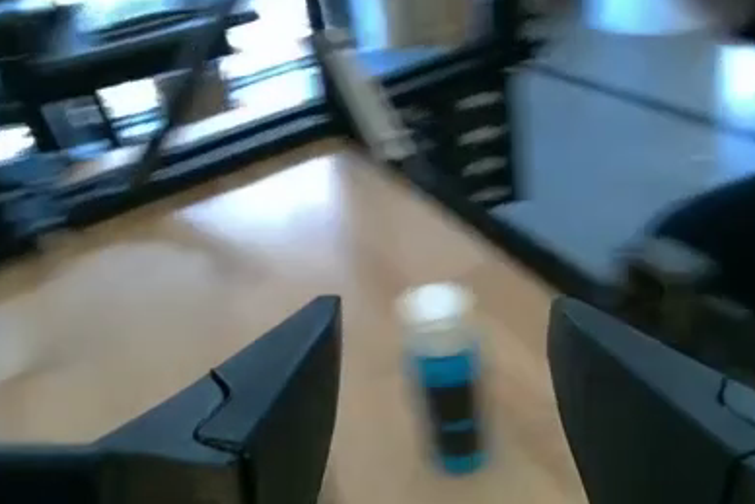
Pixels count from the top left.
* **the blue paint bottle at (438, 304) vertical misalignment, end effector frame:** down by 8 centimeters
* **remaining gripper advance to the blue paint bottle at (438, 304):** 15 centimeters
